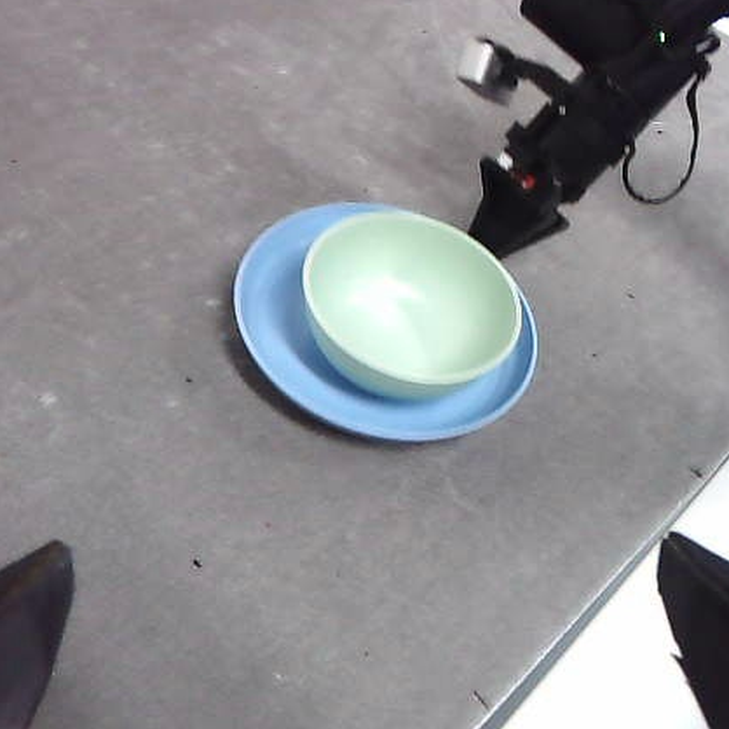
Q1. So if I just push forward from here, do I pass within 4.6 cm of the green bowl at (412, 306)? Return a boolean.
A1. False

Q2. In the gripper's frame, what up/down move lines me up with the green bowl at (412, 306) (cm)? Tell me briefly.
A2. Move 7.6 cm down.

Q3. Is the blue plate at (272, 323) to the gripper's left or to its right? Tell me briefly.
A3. Left, judging by the image.

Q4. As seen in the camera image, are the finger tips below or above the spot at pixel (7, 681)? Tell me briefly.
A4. The finger tips appear above the spot at pixel (7, 681) in the camera image.

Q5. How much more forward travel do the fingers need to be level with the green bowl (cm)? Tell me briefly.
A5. The green bowl: 41.1 cm.

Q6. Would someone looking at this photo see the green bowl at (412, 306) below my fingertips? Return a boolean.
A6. False.

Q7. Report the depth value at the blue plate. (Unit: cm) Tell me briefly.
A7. Looks like 51.6 cm.

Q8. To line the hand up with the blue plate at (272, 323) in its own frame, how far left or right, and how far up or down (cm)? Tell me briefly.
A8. The gripper should go 6.4 cm left and 8.2 cm down.

